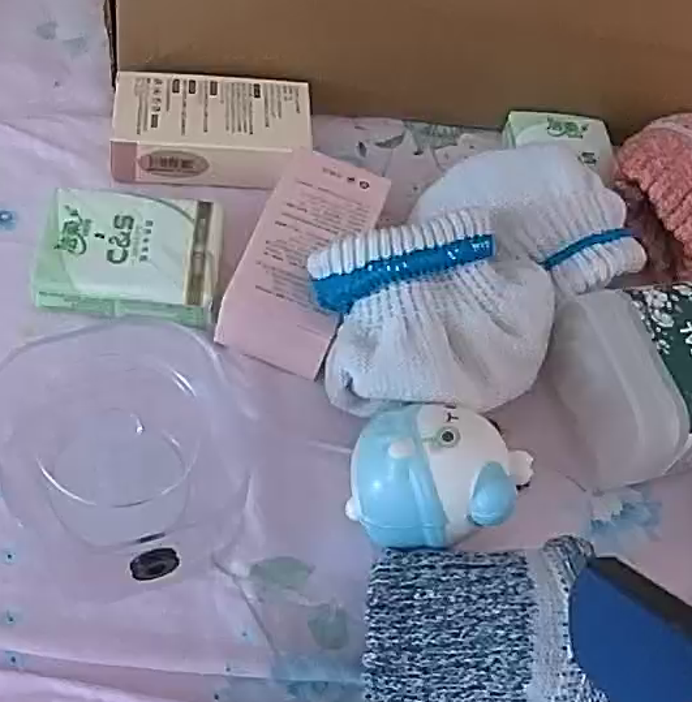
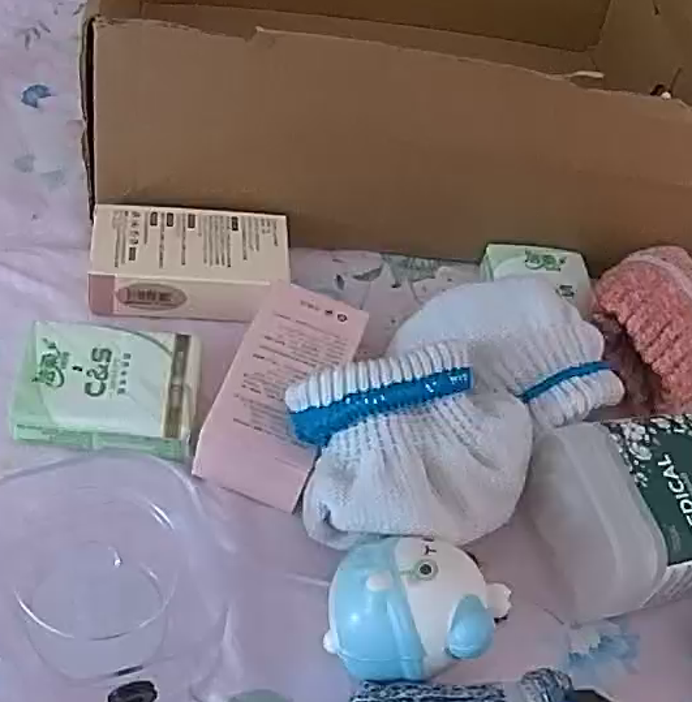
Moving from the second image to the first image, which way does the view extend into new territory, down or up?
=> down
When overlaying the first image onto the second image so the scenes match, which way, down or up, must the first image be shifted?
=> down
